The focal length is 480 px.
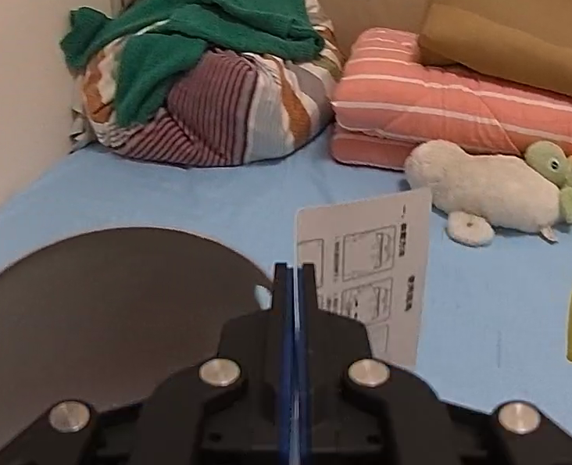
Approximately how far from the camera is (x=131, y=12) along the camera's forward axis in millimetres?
1026

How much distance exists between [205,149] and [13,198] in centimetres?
43.5

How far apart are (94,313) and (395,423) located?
1.092 feet

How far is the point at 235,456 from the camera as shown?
0.073 m

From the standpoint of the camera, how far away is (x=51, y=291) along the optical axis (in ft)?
1.073

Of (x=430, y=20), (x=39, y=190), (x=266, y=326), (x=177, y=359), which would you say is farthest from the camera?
(x=39, y=190)

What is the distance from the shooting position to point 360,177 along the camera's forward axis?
93.5 cm

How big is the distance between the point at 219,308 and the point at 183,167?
2.268 feet

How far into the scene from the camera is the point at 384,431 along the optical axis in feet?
0.243

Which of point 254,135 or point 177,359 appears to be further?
point 254,135

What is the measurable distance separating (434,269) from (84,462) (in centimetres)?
68.9

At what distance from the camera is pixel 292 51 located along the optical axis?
0.969 metres

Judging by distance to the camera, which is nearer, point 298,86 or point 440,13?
point 440,13

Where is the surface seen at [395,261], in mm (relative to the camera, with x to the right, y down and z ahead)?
(44, 12, 189)

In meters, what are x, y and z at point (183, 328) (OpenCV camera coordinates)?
(-0.081, 0.077, 0.372)

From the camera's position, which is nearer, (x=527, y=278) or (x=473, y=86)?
(x=527, y=278)

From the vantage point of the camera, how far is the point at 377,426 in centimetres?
7.7

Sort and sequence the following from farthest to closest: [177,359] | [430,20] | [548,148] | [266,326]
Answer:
[430,20]
[548,148]
[177,359]
[266,326]

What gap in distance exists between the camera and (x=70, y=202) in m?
0.893

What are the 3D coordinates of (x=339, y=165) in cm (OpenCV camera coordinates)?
(10.9, -13.6, 97.0)

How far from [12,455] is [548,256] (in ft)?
2.623

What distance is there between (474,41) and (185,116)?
0.581 meters

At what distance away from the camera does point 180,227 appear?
82.3 cm
